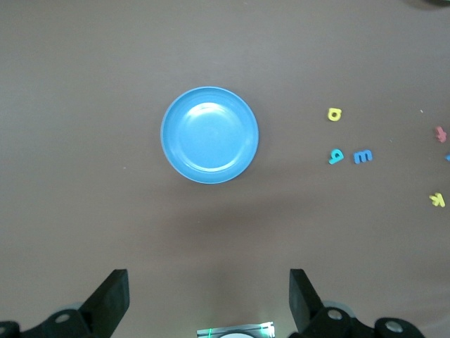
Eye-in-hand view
does the gripper's pointing line pass within 4 cm of the round blue plate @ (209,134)
Write 1 for yes and 0 for no. Answer: 0
How far off is the round blue plate from whoever took this picture in cm? Answer: 57.2 cm
